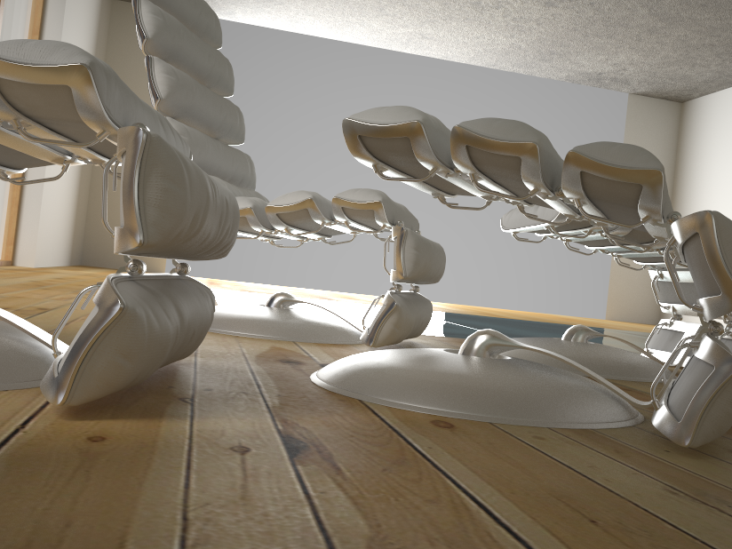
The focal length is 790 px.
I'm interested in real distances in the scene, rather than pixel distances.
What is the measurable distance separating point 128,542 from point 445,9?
648 cm

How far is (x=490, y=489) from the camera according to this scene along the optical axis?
0.70m

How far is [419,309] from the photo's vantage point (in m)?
2.09

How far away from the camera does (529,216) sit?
147 cm

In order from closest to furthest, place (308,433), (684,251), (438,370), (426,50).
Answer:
(308,433) → (684,251) → (438,370) → (426,50)

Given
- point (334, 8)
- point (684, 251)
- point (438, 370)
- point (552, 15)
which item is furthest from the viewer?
point (334, 8)

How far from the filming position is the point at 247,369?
1.33m

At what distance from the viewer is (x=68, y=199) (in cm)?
620

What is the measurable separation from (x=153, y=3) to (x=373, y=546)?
1.94m

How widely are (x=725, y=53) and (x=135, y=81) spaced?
5283 mm

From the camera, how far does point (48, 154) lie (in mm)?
1138

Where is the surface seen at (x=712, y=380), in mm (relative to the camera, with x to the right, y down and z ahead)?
(412, 126, 926)

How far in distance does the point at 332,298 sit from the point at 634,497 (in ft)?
15.6

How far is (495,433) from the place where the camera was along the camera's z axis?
3.17 ft

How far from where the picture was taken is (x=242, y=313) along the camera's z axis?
2018mm

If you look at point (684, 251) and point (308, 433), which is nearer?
point (308, 433)

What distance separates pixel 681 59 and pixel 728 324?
5797 millimetres

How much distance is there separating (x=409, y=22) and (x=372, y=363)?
20.2ft

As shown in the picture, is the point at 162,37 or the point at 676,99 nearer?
the point at 162,37

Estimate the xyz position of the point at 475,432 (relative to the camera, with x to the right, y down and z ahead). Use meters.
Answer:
(0.13, 0.19, 0.97)

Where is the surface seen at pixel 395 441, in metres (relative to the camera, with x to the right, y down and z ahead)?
(0.03, 0.18, 0.86)

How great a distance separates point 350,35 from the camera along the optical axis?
294 inches

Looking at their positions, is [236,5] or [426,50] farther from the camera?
[426,50]
